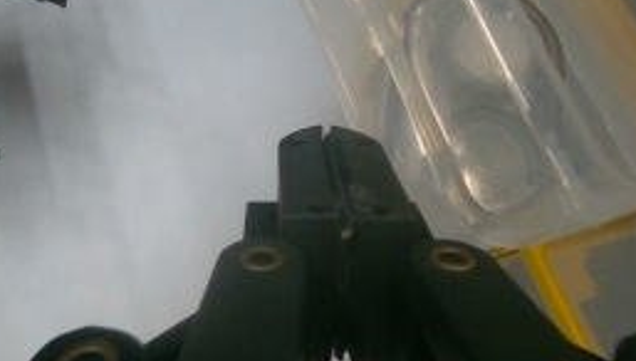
> What's farther from the viewpoint: the spot at pixel (248, 30) or the spot at pixel (154, 273)?
the spot at pixel (248, 30)
> Distance, the spot at pixel (214, 201) to the spot at pixel (154, 293)? A rough figure will do.
0.07m
> what is distance of the spot at pixel (214, 201) to the camera
A rough figure will do.
0.35m
> When you look at this photo, can you tell me which of the two, the spot at pixel (174, 13) or the spot at pixel (154, 293), is positioned farther away from the camera that took it?
the spot at pixel (174, 13)
> What is the true 3D distance from the spot at pixel (100, 206) to the spot at pixel (335, 265)? A rough figure will do.
0.29m
> Is the spot at pixel (100, 206) or is the spot at pixel (335, 265) the farther one from the camera?
the spot at pixel (100, 206)
> how far between the spot at pixel (248, 30) and the spot at pixel (174, 13)
A rough figure will do.
0.06m
